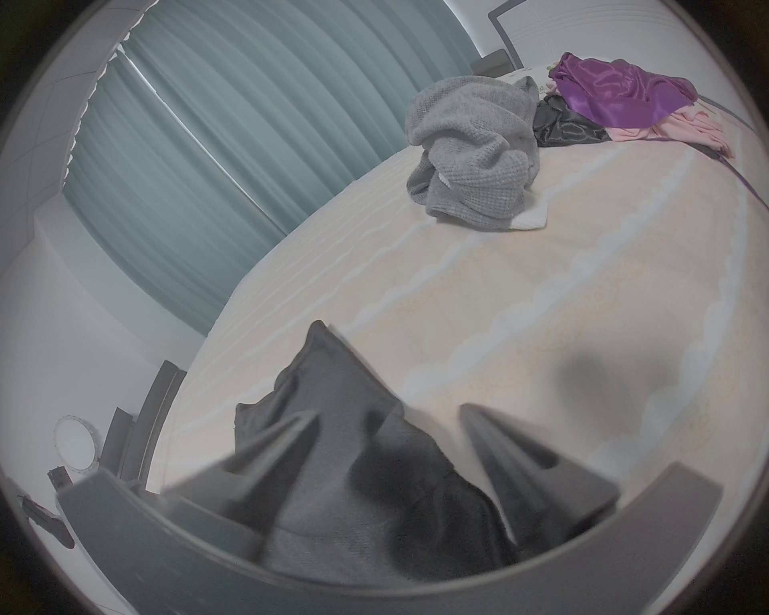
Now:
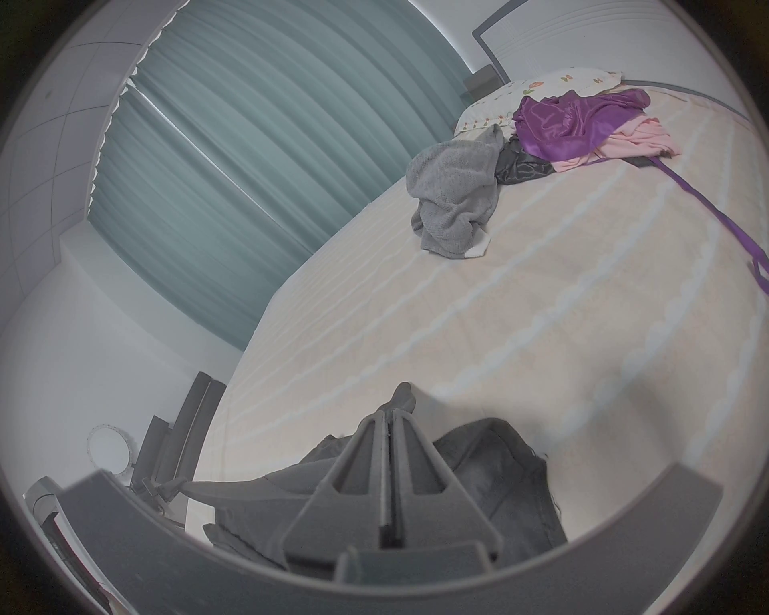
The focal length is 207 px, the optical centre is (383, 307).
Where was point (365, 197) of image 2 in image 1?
[351, 176]
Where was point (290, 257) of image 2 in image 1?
[262, 240]
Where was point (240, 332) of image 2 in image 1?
[208, 319]
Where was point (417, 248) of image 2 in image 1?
[417, 215]
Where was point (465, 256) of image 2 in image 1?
[512, 226]
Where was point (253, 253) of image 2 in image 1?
[225, 233]
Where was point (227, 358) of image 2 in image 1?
[193, 346]
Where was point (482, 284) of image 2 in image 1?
[560, 277]
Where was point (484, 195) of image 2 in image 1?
[525, 147]
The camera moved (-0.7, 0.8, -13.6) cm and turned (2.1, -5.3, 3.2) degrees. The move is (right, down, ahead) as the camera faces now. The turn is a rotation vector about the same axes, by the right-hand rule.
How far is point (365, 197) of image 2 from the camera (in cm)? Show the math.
Same point in image 1: (351, 176)
Lens distortion: too large to triangulate
Depth ≈ 135.3 cm
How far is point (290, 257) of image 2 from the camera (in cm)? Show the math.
Same point in image 1: (262, 240)
Lens distortion: too large to triangulate
Depth ≈ 163.1 cm
